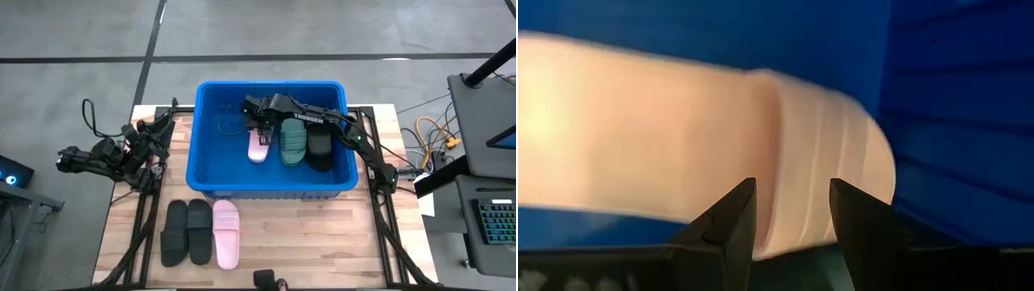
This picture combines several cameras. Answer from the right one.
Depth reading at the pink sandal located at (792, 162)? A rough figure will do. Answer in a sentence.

The estimated depth of the pink sandal located at (792, 162) from the camera is 5 in.

